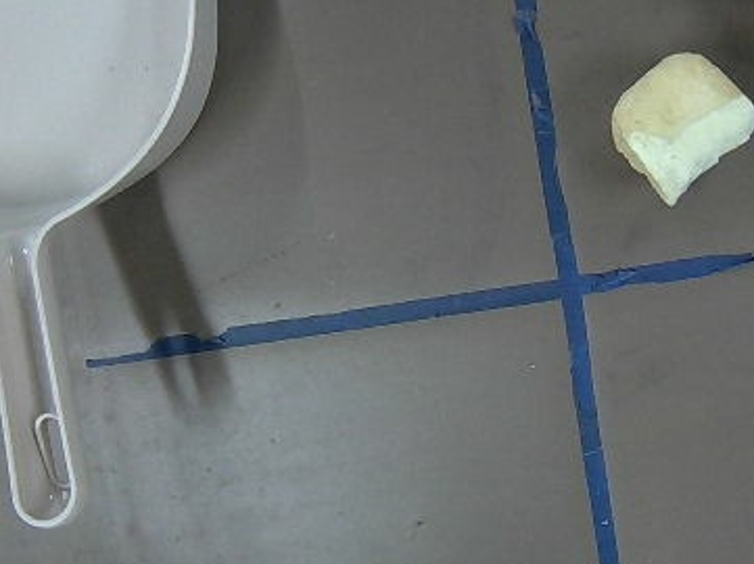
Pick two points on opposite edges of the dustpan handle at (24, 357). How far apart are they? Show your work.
Actual size ≈ 12.8 cm
Edge pixels: (4, 239), (53, 525)
Size in pixels = √((53 − 4)² + (525 − 239)²) = 290 px
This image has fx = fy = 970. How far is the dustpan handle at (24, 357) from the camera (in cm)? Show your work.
Depth = focal length × actual size / size in pixels = 970 × 12.8 / 290 = 42.8 cm
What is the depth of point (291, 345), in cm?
49.2
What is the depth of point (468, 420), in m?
0.49
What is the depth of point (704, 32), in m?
0.46
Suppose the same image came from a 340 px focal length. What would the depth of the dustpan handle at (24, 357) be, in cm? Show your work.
Depth = focal length × actual size / size in pixels = 340 × 12.8 / 290 = 15.0 cm
